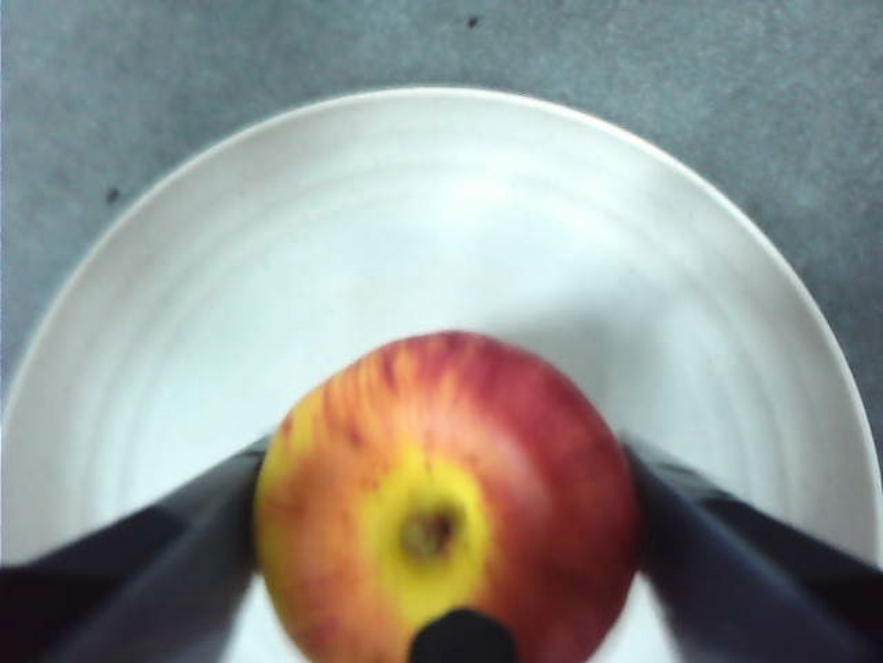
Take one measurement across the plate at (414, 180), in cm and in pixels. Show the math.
True span ≈ 20.8 cm
Opposite edges: (39, 324), (828, 327)
Span in the image = √((828 − 39)² + (327 − 324)²) = 789 px
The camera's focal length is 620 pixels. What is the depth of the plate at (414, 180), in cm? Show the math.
Depth = focal length × true span / span in the image = 620 × 20.8 / 789 = 16.3 cm
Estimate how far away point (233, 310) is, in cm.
17.5
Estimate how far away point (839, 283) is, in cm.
15.9
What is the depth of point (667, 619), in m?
0.110
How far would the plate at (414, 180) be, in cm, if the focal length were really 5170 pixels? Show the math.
Depth = focal length × true span / span in the image = 5170 × 20.8 / 789 = 136.3 cm
